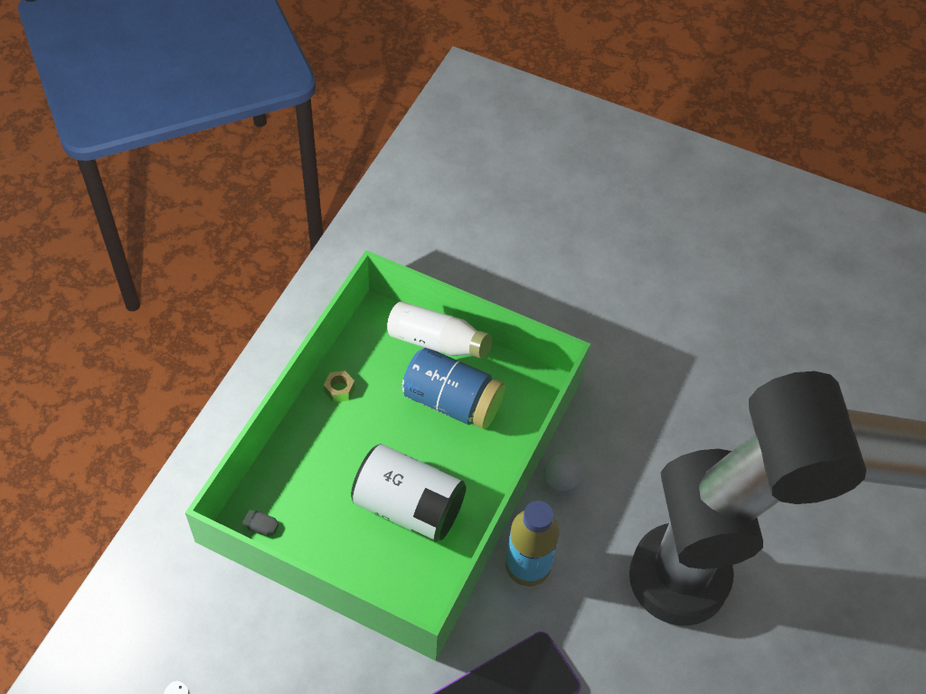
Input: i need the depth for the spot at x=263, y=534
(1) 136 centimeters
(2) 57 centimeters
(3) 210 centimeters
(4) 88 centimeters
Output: (1) 136 centimeters
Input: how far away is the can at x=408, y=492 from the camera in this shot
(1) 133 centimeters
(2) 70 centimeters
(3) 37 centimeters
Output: (1) 133 centimeters
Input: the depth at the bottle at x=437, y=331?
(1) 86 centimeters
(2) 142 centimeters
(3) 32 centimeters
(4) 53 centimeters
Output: (2) 142 centimeters
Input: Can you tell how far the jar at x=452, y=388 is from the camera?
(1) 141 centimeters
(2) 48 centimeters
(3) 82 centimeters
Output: (1) 141 centimeters
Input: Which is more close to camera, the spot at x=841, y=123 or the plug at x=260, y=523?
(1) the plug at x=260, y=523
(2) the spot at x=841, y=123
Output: (1) the plug at x=260, y=523
